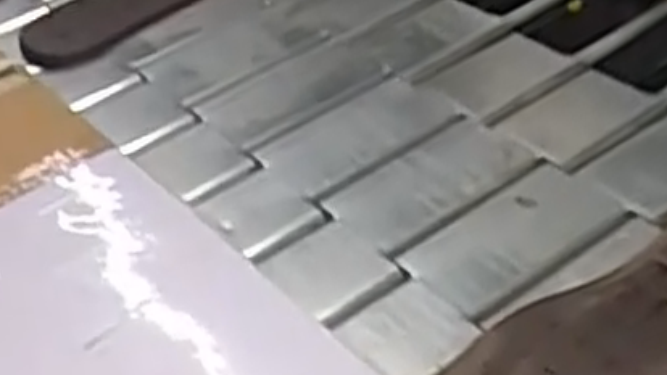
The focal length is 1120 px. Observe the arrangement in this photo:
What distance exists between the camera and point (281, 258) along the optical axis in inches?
24.91

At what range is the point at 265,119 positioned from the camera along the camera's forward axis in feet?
2.404

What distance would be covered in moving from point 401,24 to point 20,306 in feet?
1.228

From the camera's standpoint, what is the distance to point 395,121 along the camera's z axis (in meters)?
0.730

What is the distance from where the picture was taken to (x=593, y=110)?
0.734 m

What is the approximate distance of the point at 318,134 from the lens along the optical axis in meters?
0.725

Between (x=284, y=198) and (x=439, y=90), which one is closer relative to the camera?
(x=284, y=198)

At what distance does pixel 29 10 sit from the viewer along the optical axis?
0.843 metres

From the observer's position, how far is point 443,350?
0.582m

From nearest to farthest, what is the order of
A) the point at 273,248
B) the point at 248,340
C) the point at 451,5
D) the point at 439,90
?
1. the point at 248,340
2. the point at 273,248
3. the point at 439,90
4. the point at 451,5

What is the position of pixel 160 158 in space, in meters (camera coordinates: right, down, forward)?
(-0.111, -0.018, 0.709)

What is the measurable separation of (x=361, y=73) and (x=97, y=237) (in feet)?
0.893

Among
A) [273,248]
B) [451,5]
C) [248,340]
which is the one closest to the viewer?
[248,340]

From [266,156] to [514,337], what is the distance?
202mm

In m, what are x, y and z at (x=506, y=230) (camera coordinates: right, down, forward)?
(0.096, 0.024, 0.652)

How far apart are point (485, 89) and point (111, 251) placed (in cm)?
30.3

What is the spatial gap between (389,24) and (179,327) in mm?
343

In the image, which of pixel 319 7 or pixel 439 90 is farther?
pixel 319 7

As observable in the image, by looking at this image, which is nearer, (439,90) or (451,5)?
(439,90)

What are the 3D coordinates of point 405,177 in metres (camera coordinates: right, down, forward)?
(0.042, -0.006, 0.684)

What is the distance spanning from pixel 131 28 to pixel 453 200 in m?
0.296

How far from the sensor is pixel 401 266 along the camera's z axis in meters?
0.627

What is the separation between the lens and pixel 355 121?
0.733 meters
